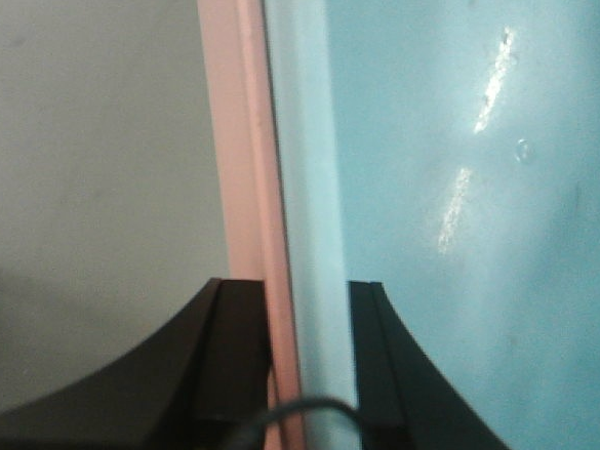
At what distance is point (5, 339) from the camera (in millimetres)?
1118

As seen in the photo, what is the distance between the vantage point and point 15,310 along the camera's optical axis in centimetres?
108.7

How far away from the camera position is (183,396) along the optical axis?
73 millimetres

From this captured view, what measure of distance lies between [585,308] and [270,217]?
0.181 metres

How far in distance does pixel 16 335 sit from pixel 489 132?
114.9 centimetres

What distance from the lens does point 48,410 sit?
2.43 inches

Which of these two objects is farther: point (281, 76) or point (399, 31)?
point (399, 31)

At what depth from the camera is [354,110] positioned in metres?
0.194

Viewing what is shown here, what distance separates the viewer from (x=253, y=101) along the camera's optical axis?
0.093m

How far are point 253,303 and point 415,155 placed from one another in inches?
4.74

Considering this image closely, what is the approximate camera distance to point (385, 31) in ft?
0.610

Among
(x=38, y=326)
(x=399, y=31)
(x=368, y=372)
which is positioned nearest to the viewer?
(x=368, y=372)

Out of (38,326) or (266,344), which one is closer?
(266,344)

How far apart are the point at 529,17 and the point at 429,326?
130mm

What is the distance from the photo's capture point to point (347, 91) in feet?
0.631

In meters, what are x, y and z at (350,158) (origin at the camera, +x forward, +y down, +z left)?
(0.198, -0.026, -0.020)

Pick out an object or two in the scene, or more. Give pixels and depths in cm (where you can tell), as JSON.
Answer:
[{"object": "thin black cable", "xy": [298, 406]}, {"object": "pink box", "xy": [239, 137], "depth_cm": 10.6}, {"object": "blue box", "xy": [463, 187], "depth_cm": 20.3}]

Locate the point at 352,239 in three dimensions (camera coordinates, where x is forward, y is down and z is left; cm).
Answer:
(20.1, 0.6, -2.1)
